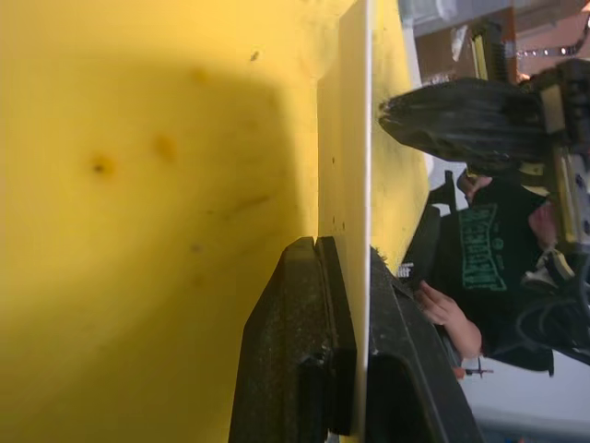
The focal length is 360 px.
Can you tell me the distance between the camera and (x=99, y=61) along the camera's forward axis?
0.068 m

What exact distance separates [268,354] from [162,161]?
0.156ft

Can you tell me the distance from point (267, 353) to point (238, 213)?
4.8cm

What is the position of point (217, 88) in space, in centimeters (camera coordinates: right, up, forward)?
(-2.2, 3.7, 9.9)

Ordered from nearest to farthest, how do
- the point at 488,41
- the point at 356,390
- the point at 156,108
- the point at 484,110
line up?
the point at 356,390 → the point at 156,108 → the point at 484,110 → the point at 488,41

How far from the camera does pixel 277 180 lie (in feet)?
0.394

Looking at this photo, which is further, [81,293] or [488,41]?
[488,41]

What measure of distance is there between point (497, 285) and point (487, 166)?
0.820 m

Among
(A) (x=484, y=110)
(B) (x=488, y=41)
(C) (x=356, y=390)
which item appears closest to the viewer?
(C) (x=356, y=390)

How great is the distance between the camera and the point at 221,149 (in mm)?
98

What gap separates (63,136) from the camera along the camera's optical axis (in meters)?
0.062

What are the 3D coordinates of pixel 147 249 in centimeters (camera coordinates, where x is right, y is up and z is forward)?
(-3.1, -0.5, 7.5)

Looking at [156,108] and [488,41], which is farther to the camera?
[488,41]

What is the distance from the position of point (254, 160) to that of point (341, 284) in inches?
2.13

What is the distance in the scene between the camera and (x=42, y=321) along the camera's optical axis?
0.058 m

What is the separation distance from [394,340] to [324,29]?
15.9 centimetres

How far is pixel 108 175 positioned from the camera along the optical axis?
0.069m

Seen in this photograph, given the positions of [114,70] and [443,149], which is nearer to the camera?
[114,70]

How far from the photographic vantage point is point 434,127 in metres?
0.146

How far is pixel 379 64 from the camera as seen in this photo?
0.249 meters

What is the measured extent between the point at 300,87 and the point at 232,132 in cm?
5.4

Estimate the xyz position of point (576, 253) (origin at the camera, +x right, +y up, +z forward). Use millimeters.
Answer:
(121, -13, 157)

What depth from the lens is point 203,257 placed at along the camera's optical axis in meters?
0.087
